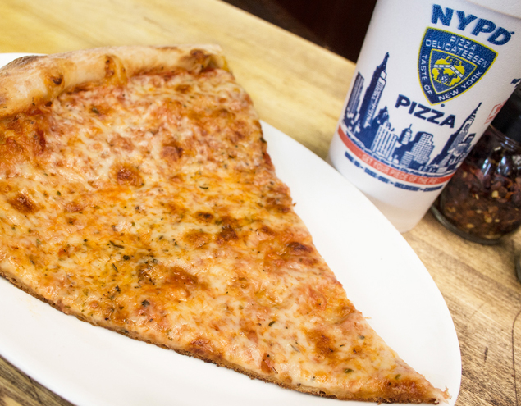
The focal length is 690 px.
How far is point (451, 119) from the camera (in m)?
0.433
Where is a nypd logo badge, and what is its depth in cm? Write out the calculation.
Position in the image: (450, 64)
Edge pixels: (420, 79), (486, 47)
Apparent size = √((486 - 420)² + (79 - 47)²) = 73 px
True size ≈ 4.4 cm
Distance = focal length × true size / apparent size = 690 × 4.4 / 73 = 41.6 cm
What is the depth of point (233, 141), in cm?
50.3
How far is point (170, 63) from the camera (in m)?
0.515
